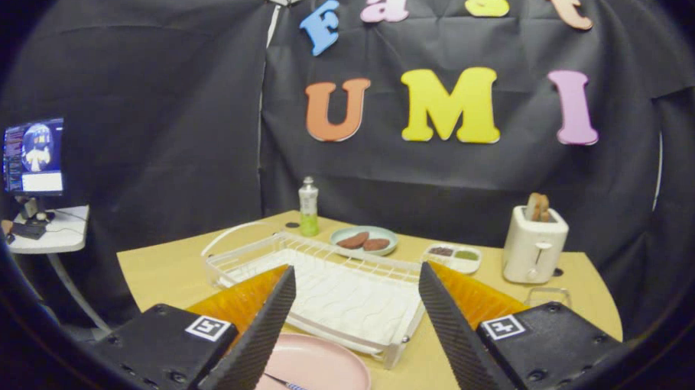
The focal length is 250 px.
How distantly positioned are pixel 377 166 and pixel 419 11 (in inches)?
32.63

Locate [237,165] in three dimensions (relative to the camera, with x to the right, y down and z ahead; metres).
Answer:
(-0.561, -0.161, 1.156)

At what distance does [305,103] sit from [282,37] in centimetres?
52.0

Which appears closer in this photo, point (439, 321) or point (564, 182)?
point (439, 321)

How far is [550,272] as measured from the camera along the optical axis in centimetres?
39.8

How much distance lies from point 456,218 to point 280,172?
868mm

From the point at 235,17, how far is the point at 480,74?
1253 millimetres

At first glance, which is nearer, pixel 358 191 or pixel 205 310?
pixel 205 310

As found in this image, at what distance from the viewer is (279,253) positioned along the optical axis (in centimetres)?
63.7

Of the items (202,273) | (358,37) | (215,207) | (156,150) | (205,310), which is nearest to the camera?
(205,310)

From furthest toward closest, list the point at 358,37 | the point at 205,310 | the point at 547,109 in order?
the point at 358,37
the point at 547,109
the point at 205,310

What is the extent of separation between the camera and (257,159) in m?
1.250

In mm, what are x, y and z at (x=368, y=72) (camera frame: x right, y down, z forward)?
(86, -591, 919)

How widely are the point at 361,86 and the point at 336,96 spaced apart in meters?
0.126

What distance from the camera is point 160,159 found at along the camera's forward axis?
82.4 centimetres

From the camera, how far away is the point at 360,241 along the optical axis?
2.483ft

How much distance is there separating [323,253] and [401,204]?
392mm

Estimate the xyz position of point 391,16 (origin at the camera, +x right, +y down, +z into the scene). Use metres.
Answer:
(0.187, -0.898, 0.791)

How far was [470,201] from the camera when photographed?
794mm

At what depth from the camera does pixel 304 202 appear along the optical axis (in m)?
0.796

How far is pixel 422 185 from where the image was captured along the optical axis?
0.877m

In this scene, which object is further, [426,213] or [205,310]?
[426,213]

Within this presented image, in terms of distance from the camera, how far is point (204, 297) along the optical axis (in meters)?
0.390
